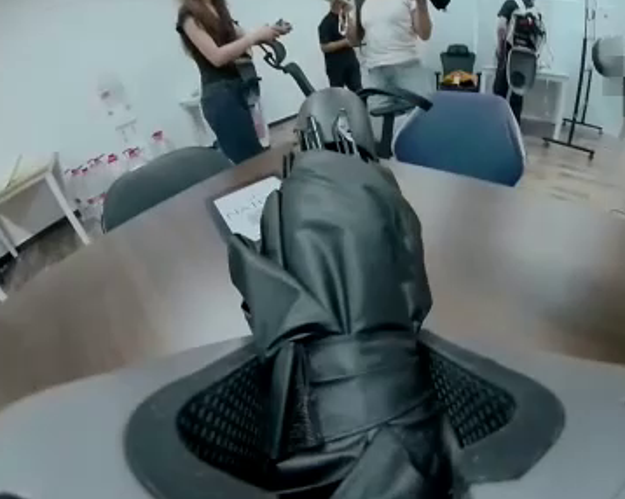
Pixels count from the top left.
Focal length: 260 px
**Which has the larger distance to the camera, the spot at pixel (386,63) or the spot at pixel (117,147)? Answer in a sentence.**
Comparing the spot at pixel (117,147) and the spot at pixel (386,63), the more distant object is the spot at pixel (117,147).

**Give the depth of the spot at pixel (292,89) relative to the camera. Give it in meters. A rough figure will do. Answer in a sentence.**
Measured from the camera, the spot at pixel (292,89) is 3.5 metres away.

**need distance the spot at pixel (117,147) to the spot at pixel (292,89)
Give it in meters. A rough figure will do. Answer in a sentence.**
From the spot at pixel (117,147) to the spot at pixel (292,89) it is 2.5 metres.

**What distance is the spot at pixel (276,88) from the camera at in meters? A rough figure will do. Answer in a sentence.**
The distance from the camera to the spot at pixel (276,88) is 3.4 metres.

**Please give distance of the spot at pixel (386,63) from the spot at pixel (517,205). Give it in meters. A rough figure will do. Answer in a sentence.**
The straight-line distance between the spot at pixel (386,63) and the spot at pixel (517,205) is 1.2 metres.

